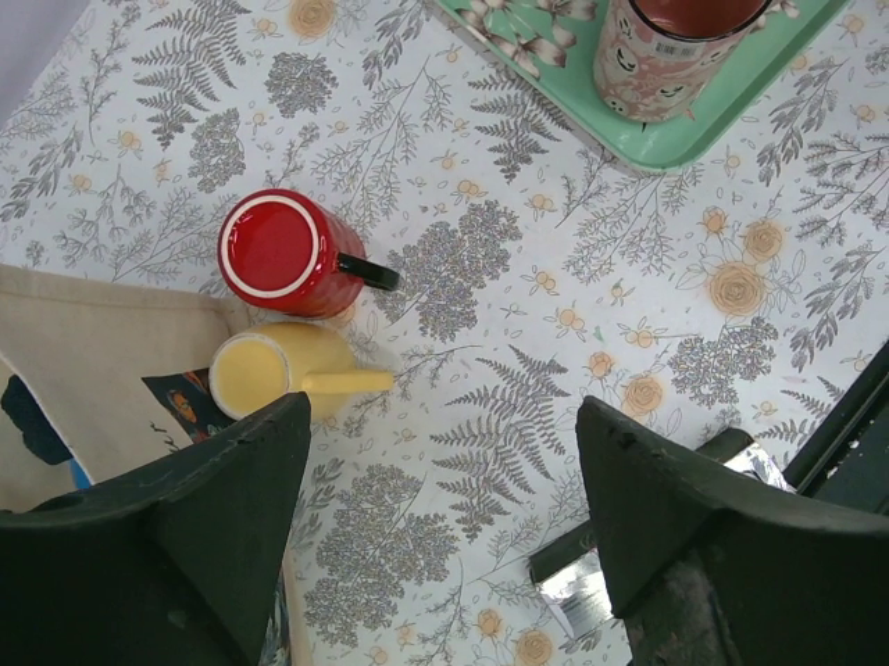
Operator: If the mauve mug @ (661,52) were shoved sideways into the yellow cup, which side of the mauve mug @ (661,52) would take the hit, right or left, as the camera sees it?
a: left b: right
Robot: a
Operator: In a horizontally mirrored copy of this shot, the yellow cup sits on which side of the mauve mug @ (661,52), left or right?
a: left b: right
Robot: b
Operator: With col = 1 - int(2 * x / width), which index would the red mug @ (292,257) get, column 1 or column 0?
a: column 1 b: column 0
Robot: a
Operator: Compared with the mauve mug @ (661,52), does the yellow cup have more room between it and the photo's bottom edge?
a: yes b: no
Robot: b
